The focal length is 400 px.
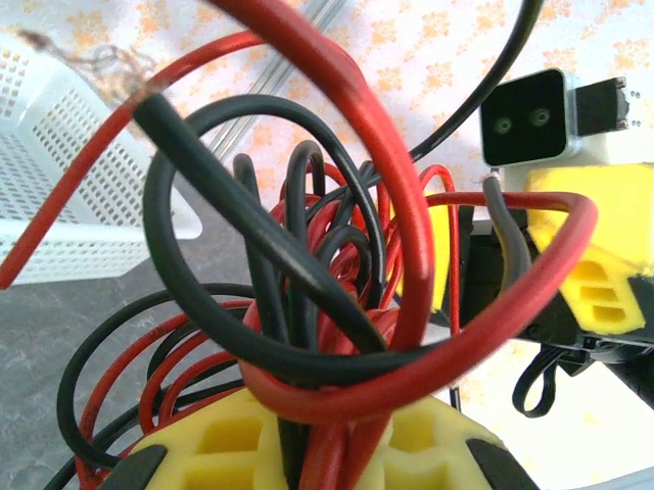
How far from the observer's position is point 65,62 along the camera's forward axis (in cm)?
55.0

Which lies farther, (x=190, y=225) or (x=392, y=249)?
(x=190, y=225)

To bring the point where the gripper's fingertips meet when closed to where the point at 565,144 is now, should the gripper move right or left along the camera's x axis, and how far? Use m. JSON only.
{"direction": "right", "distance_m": 0.113}

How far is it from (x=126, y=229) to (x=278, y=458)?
33.0 cm

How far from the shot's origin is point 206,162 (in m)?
0.046

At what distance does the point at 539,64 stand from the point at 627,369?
0.585 metres

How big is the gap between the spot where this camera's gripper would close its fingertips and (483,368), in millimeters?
675

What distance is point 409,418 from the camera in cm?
7.1

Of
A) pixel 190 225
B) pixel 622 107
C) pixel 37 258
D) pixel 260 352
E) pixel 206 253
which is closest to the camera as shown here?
pixel 260 352

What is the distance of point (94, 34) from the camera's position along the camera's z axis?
55.0cm

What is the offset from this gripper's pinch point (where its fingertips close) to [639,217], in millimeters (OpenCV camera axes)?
(85, -42, 14)

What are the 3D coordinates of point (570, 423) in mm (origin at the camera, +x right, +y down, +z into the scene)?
(396, 283, 634)

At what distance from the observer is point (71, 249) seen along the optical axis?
0.337m

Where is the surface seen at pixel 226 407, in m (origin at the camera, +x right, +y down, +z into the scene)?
(-0.017, 0.030, 0.073)

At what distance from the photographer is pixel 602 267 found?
11.6 centimetres

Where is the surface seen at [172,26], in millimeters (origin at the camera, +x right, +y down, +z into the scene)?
(-233, -343, 620)

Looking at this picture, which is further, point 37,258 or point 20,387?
point 37,258

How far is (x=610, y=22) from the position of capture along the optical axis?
2.032 feet

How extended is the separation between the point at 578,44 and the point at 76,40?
2.465ft

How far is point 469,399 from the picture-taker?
69.3cm

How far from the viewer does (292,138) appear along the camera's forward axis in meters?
0.832

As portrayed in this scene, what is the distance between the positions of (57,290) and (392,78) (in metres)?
0.643

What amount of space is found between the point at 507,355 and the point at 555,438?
146 millimetres

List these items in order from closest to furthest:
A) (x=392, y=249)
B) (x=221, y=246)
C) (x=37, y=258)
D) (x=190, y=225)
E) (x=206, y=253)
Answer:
(x=392, y=249) → (x=37, y=258) → (x=190, y=225) → (x=206, y=253) → (x=221, y=246)

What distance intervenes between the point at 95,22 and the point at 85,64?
5.7cm

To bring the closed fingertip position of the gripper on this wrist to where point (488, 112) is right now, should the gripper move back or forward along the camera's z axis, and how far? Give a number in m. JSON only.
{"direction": "forward", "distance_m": 0.114}

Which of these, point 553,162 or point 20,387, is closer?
point 553,162
